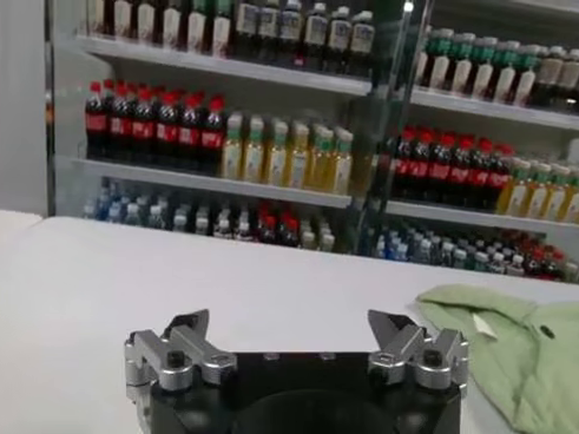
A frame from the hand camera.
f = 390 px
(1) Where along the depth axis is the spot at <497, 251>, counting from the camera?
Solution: 1500 mm
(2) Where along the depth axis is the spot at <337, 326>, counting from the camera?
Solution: 396 mm
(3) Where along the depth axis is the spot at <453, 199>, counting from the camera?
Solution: 1378 mm
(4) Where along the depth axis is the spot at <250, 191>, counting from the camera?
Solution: 1248 mm
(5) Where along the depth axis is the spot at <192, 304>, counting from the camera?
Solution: 384 mm
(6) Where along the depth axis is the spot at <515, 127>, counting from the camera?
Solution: 1655 mm
